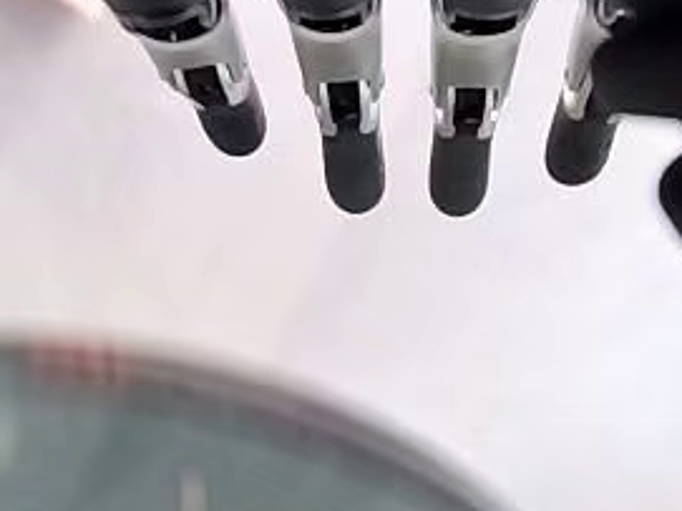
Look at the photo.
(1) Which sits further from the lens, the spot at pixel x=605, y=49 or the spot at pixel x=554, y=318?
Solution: The spot at pixel x=554, y=318.
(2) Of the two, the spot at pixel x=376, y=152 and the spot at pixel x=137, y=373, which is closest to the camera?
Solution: The spot at pixel x=137, y=373.
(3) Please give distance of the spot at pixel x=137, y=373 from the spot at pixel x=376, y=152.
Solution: ~76 millimetres.
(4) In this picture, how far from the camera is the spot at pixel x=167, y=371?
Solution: ~160 millimetres.
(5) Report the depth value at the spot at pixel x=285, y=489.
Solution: ~176 millimetres.
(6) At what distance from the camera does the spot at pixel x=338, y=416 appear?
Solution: ~177 millimetres.
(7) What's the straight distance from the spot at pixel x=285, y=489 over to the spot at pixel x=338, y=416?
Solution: ~20 millimetres.
